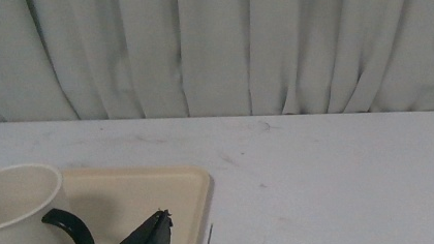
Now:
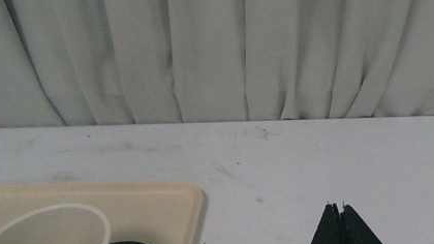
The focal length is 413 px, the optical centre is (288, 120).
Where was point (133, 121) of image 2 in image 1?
[143, 116]
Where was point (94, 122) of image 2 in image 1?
[107, 116]
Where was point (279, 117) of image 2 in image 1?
[281, 112]
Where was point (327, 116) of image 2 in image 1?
[326, 111]
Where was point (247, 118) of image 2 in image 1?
[250, 113]
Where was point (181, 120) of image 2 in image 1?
[188, 114]
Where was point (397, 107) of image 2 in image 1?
[392, 102]
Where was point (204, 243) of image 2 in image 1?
[211, 223]
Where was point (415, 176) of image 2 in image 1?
[409, 164]
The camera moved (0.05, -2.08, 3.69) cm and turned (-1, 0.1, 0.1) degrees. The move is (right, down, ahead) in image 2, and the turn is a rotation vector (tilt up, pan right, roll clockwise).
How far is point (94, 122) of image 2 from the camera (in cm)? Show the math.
Same point in image 1: (107, 116)
Lens distortion: small
Corrected for the turn = (107, 116) rotated by (1, -0.1, -0.1) degrees = (106, 109)
Shift in y = 109 - 122 = -13 px
Pixels from centre = 109 - 120 = -11 px
Depth = (focal length · move down - pixels from centre · move ahead) / shift = (413 · (-2.08) - (-11) · 3.69) / (-13) = (-859.04 - (-40.59)) / (-13) = -818.45 / (-13) = 63.0 cm
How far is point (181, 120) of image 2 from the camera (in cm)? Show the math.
Same point in image 1: (188, 114)
Lens distortion: small
Corrected for the turn = (188, 114) rotated by (1, -0.1, -0.1) degrees = (187, 107)
Shift in y = 107 - 120 = -13 px
Pixels from centre = 107 - 120 = -13 px
Depth = (focal length · move down - pixels from centre · move ahead) / shift = (413 · (-2.08) - (-13) · 3.69) / (-13) = (-859.04 - (-47.97)) / (-13) = -811.07 / (-13) = 62.4 cm
